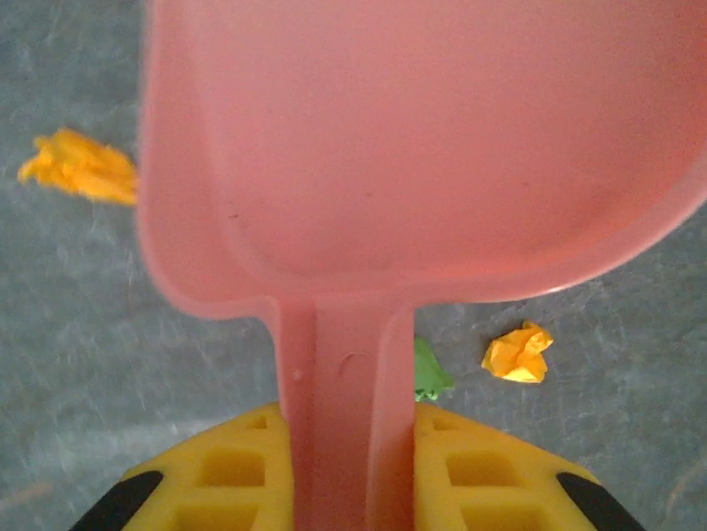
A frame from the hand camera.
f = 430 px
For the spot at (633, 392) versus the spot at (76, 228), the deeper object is the spot at (633, 392).
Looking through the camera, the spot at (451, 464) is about 6.9 cm away.
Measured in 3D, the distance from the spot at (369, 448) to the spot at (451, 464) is 1.4 cm.
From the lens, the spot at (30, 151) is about 22.6 cm away.
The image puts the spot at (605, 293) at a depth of 32.9 cm.
